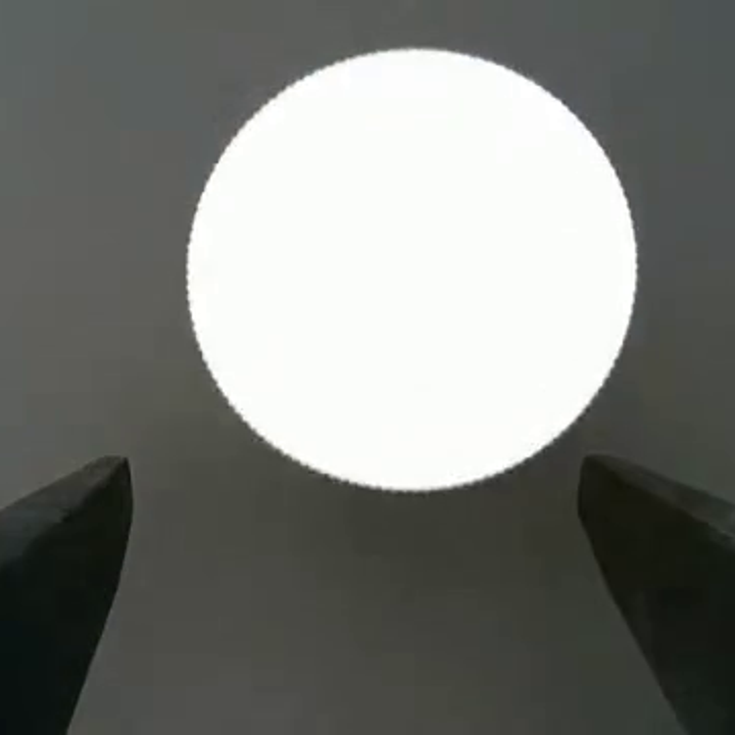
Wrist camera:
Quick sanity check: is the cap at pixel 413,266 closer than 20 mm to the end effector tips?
No
